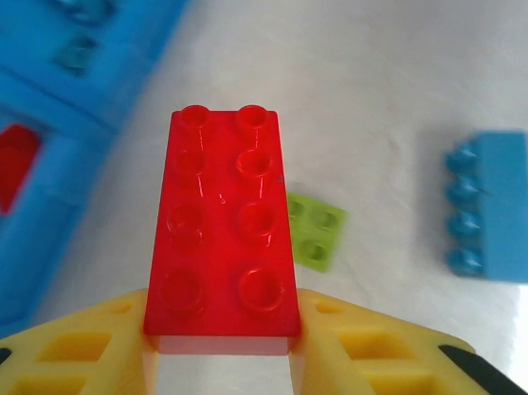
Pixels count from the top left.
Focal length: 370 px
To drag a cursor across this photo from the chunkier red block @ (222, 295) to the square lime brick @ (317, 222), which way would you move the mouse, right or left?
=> right
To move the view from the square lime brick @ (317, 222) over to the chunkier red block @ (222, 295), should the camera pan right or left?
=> left
